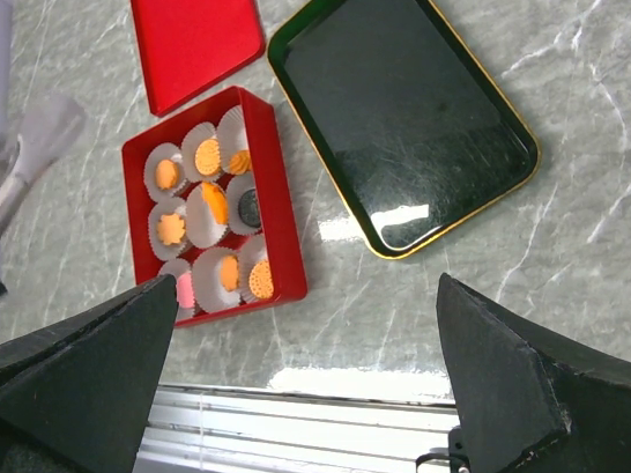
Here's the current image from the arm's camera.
**Question:** Estimate depth: the spot at pixel (531, 37). Tell me briefly.
**Answer:** Depth: 42.4 cm.

**Question:** Estimate depth: the spot at pixel (564, 12). Tell me briefly.
**Answer:** Depth: 41.2 cm.

**Question:** Estimate depth: the spot at pixel (5, 43). Tell me briefly.
**Answer:** Depth: 88.0 cm.

**Question:** Estimate depth: the spot at pixel (87, 89). Tell me briefly.
**Answer:** Depth: 73.9 cm.

**Question:** Estimate depth: the spot at pixel (466, 307). Tell me briefly.
**Answer:** Depth: 11.8 cm.

**Question:** Estimate depth: the spot at pixel (175, 131). Tell me briefly.
**Answer:** Depth: 58.5 cm.

**Question:** At what distance from the camera does the spot at pixel (245, 282) appear? Answer in a sentence.
**Answer:** Its depth is about 52.7 cm.

**Question:** Could you tell me how far apart the spot at pixel (531, 37) and the spot at pixel (87, 89) really are? Tell me briefly.
**Answer:** Just about 66.1 cm.

